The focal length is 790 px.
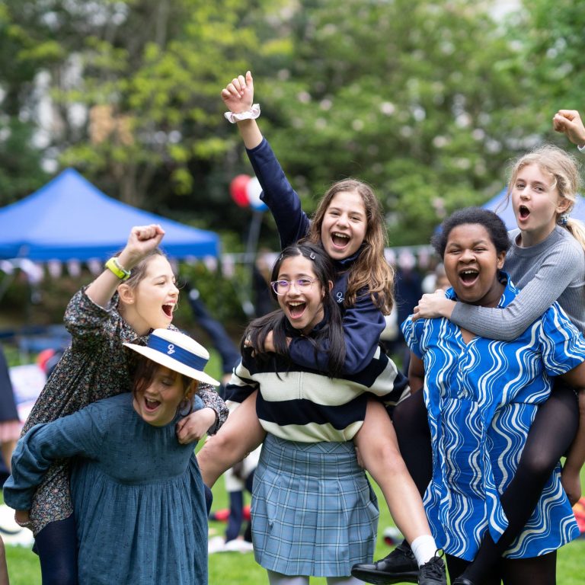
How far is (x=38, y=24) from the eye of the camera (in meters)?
19.8

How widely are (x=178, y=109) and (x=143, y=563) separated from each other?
745 inches

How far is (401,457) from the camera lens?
10.5 feet

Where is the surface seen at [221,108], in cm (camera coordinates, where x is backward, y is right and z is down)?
(-2109, -190, -492)

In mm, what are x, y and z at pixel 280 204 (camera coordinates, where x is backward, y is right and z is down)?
(-3475, -52, -388)

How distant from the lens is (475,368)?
2891 millimetres

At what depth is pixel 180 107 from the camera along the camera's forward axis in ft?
67.7

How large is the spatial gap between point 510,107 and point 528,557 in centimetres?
1714

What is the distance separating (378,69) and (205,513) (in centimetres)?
1805

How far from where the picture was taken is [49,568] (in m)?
2.78

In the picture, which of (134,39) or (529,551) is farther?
(134,39)

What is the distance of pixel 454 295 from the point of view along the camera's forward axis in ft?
10.4

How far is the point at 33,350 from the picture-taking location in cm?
1465

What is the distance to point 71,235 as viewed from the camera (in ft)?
39.7

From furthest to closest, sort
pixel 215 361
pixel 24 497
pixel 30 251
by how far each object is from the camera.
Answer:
1. pixel 215 361
2. pixel 30 251
3. pixel 24 497

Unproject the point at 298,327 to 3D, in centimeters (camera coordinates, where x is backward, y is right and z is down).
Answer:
(-316, 2, 14)

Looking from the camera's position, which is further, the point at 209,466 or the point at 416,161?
the point at 416,161

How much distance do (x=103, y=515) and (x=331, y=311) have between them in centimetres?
117

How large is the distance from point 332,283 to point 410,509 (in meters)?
0.95

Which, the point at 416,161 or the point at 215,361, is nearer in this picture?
the point at 215,361

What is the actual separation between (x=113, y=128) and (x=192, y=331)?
548cm

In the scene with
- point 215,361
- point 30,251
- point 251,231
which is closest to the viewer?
point 30,251

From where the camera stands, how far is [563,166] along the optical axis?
10.6ft
